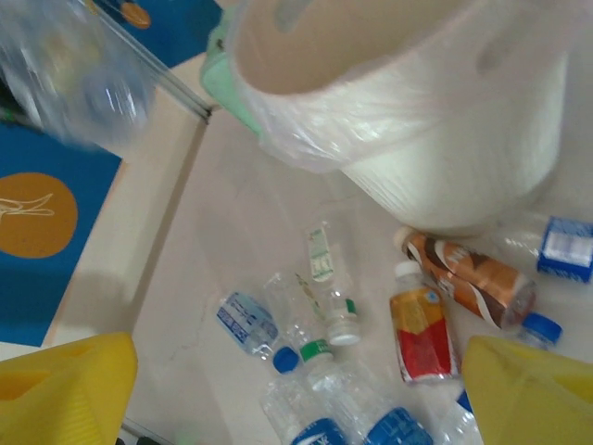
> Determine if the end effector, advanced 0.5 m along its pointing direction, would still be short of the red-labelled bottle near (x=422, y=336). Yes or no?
no
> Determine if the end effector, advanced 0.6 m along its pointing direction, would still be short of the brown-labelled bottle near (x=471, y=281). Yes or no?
no
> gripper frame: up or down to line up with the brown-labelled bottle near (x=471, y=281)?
down
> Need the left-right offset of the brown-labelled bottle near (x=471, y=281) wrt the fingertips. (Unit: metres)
right 0.170 m
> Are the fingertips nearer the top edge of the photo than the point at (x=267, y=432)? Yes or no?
yes
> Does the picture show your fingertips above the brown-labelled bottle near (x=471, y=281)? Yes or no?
no
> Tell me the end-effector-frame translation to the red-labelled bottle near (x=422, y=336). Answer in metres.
right 0.125 m, down 0.194 m, forward 0.207 m
